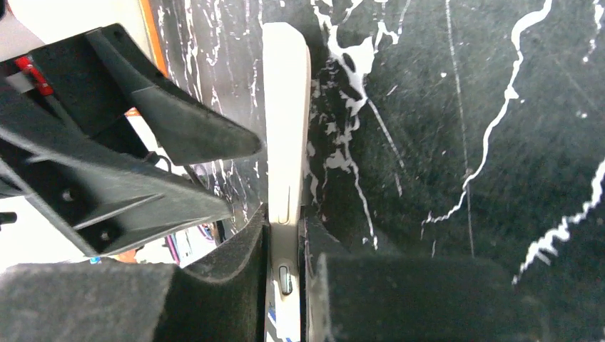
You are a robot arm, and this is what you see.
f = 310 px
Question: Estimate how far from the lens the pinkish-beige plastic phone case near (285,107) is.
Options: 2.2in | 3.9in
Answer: 3.9in

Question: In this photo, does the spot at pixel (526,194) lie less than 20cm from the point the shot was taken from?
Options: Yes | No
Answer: Yes

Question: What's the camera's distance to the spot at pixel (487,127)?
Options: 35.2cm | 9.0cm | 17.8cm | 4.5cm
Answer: 9.0cm

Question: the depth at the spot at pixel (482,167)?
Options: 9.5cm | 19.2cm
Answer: 9.5cm

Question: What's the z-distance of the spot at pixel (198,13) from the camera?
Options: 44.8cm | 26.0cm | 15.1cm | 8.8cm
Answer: 26.0cm

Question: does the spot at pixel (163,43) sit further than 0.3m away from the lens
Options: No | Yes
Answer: Yes

